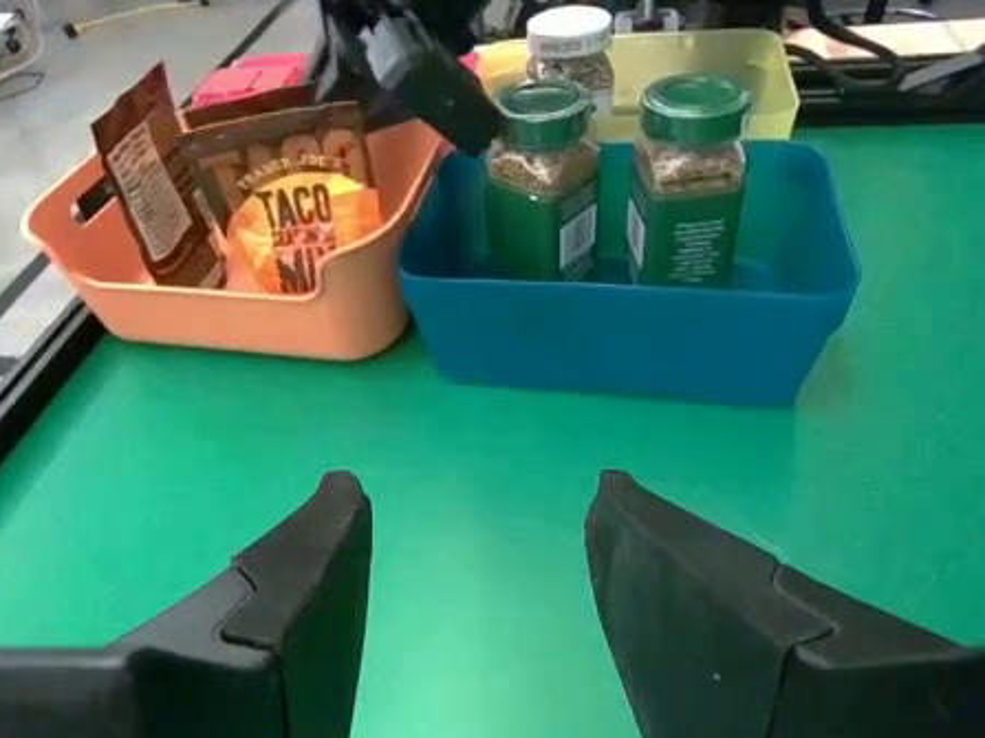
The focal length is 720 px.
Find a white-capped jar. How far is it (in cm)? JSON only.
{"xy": [567, 29], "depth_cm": 38.5}
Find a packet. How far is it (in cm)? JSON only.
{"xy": [283, 170], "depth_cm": 33.5}
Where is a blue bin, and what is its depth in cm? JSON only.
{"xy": [607, 335], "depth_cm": 31.1}
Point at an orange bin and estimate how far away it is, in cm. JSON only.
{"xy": [342, 322], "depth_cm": 35.8}
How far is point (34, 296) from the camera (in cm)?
217.0
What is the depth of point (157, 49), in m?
3.71
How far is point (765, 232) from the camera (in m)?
0.38
